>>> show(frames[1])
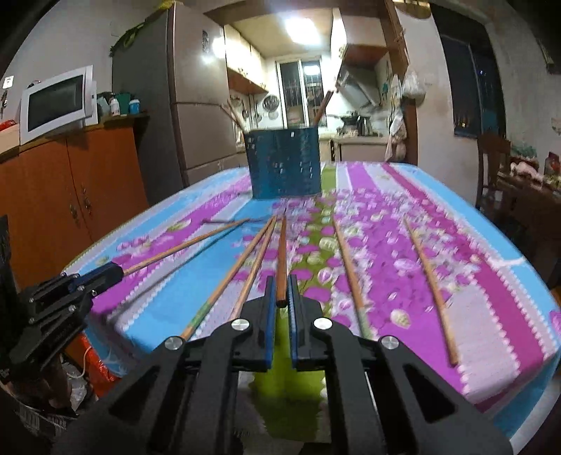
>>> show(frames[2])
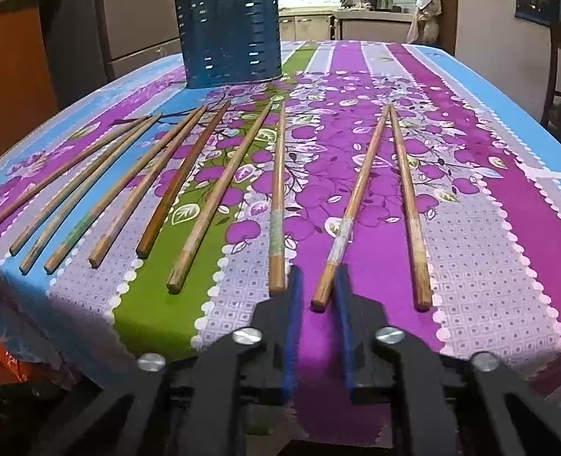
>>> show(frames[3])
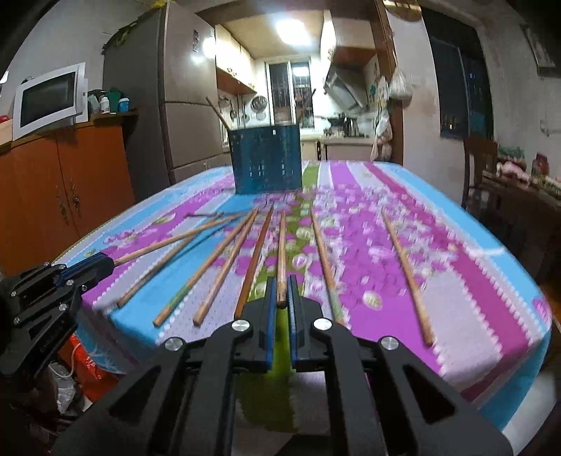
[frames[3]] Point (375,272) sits 187 mm from the camera.
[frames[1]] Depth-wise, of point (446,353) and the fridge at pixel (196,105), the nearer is point (446,353).
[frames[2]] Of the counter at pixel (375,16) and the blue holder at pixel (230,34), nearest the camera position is the blue holder.
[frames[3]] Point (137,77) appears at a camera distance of 740 mm.
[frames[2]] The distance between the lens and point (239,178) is 207 mm.
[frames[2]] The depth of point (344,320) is 89 mm.
